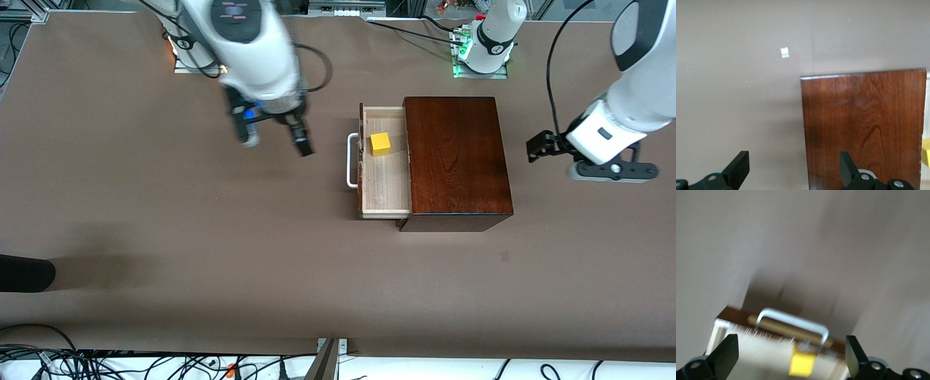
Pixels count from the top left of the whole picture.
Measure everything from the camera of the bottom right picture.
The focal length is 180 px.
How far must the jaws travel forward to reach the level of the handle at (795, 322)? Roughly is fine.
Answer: The handle at (795, 322) is 0.26 metres ahead.
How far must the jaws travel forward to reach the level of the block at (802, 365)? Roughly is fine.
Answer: The block at (802, 365) is 0.24 metres ahead.
